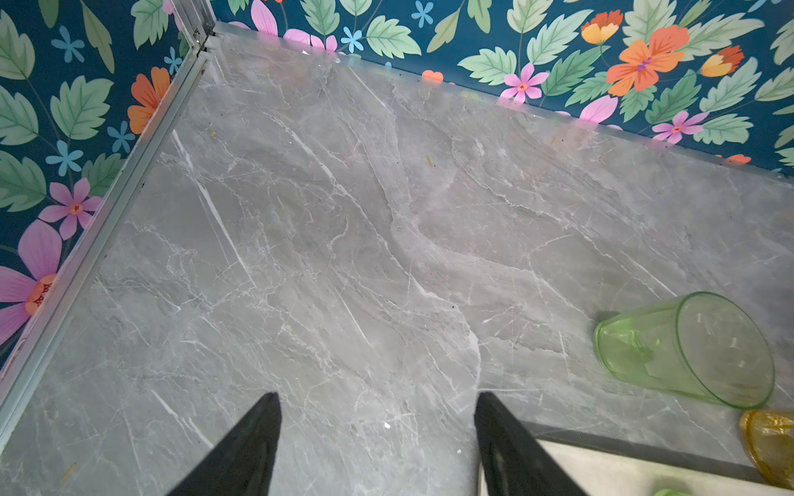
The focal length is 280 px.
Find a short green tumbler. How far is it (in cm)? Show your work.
Pixel: (687, 345)
Edge pixels: (676, 393), (699, 292)
Apparent size = √((699 - 676)² + (393 - 292)²) = 104 px
Physical size ≈ 8.0 cm
Depth = focal length · physical size / apparent size = 280 · 8.0 / 104 = 21.5 cm
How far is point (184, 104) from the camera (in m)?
0.339
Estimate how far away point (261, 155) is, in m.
0.330
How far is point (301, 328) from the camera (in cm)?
27.4
